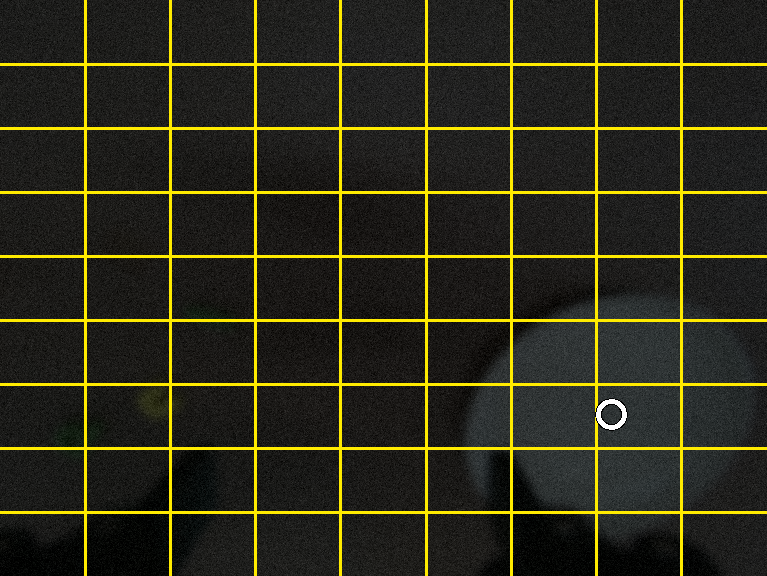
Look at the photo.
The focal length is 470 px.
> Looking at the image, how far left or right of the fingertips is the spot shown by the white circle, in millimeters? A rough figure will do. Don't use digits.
right one hundred seventy-seven millimetres
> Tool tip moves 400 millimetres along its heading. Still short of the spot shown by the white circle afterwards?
no
